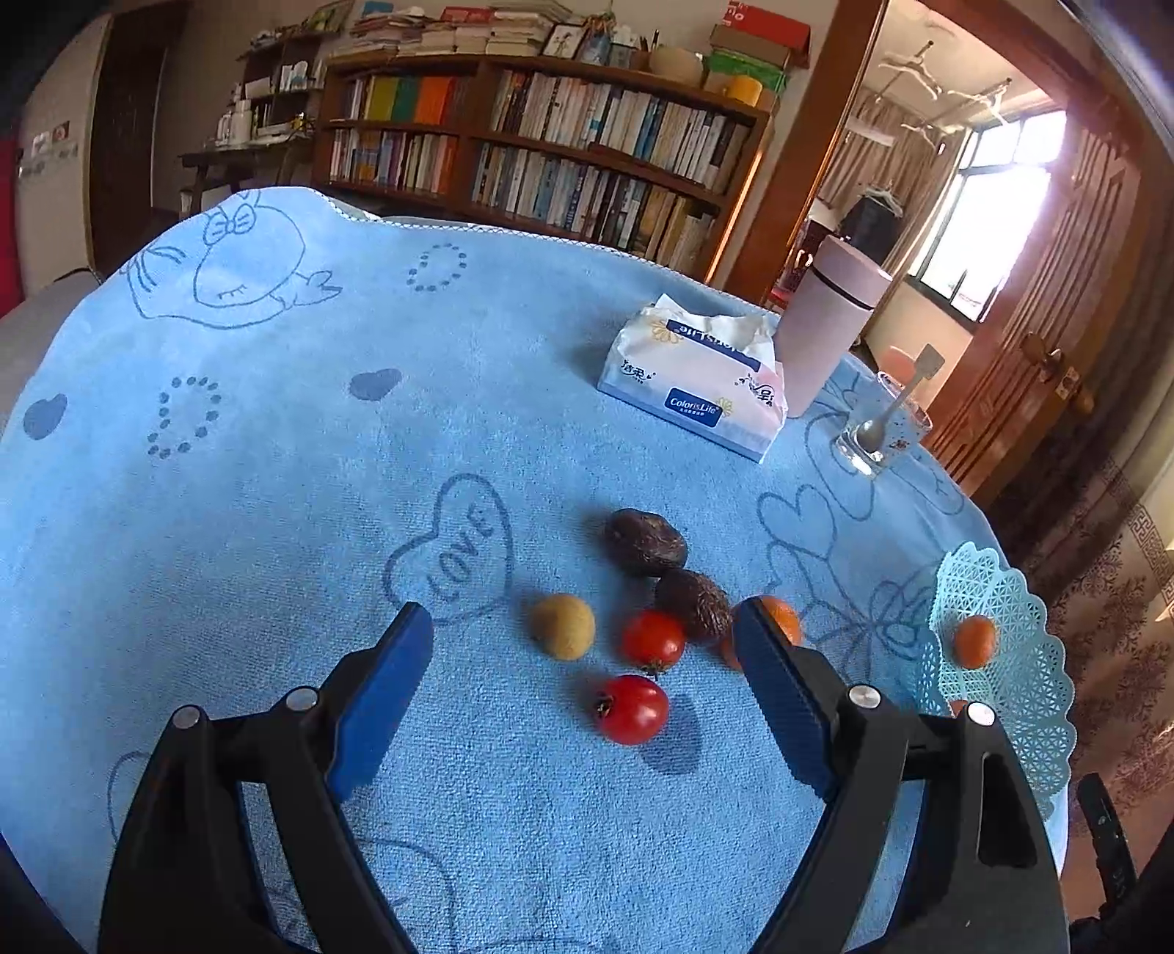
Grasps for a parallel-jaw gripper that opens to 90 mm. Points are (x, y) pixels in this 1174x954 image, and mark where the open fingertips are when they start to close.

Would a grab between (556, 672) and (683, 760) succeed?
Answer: Yes

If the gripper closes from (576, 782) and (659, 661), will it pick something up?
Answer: No

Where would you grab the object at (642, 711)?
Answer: [[557, 714], [686, 706]]

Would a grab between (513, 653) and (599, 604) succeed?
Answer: Yes

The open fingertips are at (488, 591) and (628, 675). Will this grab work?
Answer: No

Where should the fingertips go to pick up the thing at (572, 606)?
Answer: [[506, 624], [611, 638]]

